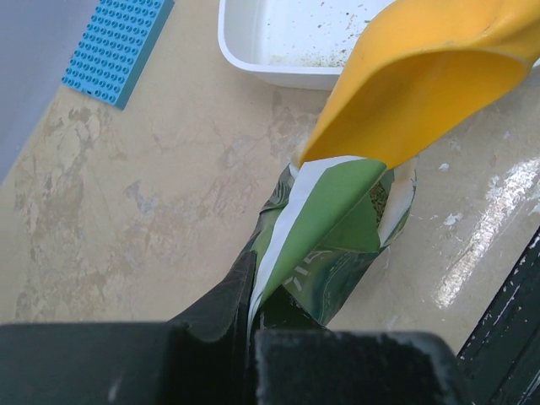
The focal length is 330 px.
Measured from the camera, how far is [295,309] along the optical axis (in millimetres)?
85

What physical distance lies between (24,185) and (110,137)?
185 mm

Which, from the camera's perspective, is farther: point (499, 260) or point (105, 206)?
point (105, 206)

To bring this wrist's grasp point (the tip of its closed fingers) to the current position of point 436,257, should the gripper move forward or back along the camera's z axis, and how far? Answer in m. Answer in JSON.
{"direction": "forward", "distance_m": 0.205}

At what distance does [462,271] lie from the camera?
0.344 m

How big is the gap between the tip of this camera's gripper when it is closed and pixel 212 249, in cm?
29.4

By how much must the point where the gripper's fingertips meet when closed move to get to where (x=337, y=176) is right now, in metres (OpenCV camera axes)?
(0.029, -0.034, -0.040)

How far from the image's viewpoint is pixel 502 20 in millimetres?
91

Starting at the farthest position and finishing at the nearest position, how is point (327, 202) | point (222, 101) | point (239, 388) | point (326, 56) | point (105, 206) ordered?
point (105, 206), point (222, 101), point (326, 56), point (327, 202), point (239, 388)

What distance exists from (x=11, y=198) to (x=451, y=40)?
0.679 meters

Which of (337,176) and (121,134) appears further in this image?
(121,134)

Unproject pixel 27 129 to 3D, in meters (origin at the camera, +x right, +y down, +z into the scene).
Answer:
(-0.432, -0.132, 0.566)

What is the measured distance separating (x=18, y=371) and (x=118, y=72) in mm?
564

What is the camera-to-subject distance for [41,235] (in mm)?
520

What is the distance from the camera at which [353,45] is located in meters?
0.415

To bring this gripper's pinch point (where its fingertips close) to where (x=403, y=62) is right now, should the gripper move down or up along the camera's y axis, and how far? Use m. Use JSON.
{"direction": "up", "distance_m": 0.074}

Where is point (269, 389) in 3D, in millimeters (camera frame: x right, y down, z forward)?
(-1, 17, 30)

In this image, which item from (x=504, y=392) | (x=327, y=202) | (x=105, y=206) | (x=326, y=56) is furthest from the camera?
(x=105, y=206)

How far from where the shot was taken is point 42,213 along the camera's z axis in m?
0.527

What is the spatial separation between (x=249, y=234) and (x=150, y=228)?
0.150 meters

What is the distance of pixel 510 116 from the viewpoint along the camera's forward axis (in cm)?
35.4

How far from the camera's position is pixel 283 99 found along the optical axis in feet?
1.424

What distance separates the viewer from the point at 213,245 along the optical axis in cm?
43.1

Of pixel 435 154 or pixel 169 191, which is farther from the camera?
pixel 169 191

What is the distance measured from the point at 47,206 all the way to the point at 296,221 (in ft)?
1.862

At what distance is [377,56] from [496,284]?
1.051 ft

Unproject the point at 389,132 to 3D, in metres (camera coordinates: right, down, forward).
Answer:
(0.052, -0.033, 0.149)
